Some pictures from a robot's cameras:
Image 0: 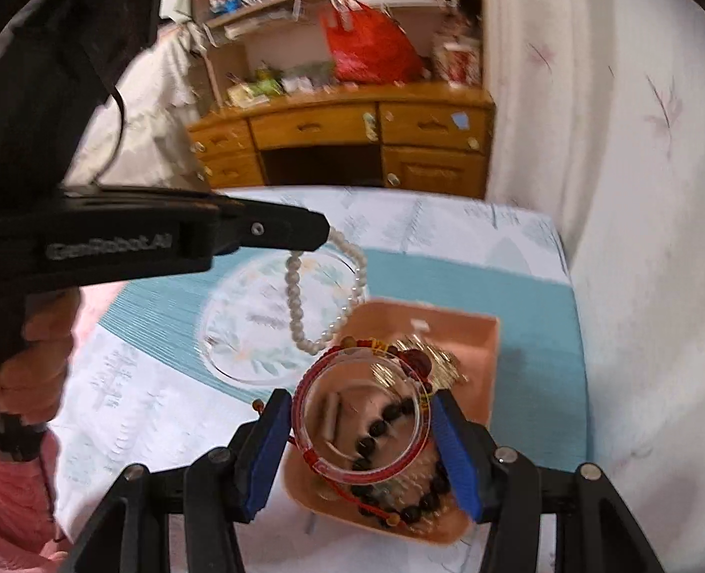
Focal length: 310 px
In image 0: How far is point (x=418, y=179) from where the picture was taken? I'd estimate 96.5 centimeters.
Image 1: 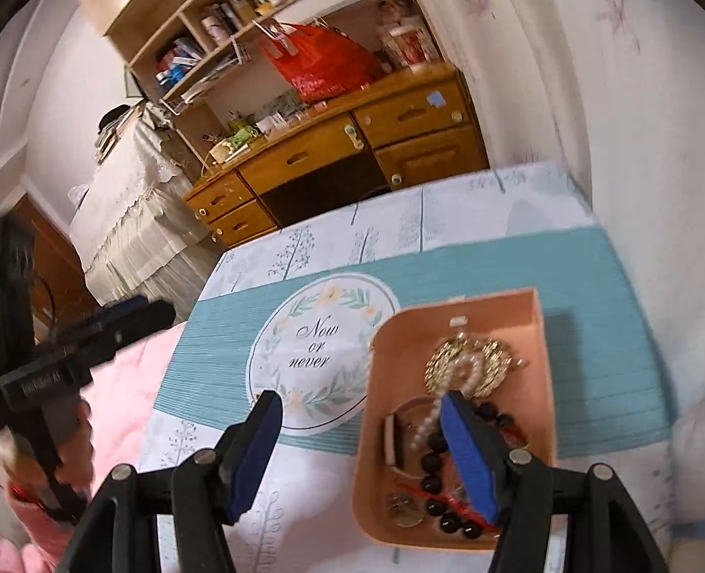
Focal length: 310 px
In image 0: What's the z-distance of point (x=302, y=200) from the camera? Approximately 49.6 centimeters.
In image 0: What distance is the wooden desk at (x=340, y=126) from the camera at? Maybe 91.5 centimeters.
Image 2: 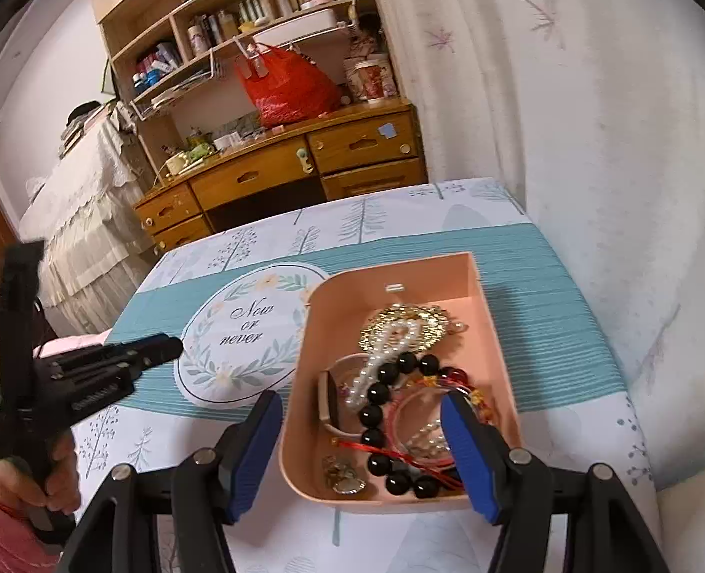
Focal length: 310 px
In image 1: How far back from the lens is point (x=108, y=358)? Close to 11.5 centimeters.
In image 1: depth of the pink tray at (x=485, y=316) The pink tray at (x=485, y=316) sits about 22.8 centimeters away.
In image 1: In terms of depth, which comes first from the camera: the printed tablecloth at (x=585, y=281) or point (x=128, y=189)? Should be the printed tablecloth at (x=585, y=281).
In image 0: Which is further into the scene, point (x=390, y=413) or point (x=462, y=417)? Point (x=390, y=413).
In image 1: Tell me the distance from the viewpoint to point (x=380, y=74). I'd say 95.2 centimeters.
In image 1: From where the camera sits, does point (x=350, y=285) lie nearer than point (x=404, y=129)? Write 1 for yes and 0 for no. 1
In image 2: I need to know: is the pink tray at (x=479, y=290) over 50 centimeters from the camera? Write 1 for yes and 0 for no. 0
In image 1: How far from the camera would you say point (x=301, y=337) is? The camera is 34.8 centimeters from point (x=301, y=337).
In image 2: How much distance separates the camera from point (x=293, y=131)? 89.1 centimeters from the camera.
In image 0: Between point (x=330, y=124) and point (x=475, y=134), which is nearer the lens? The closer one is point (x=475, y=134).
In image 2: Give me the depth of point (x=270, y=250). Somewhere near 42.3 centimeters.
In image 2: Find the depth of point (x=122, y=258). About 109.4 centimeters from the camera.
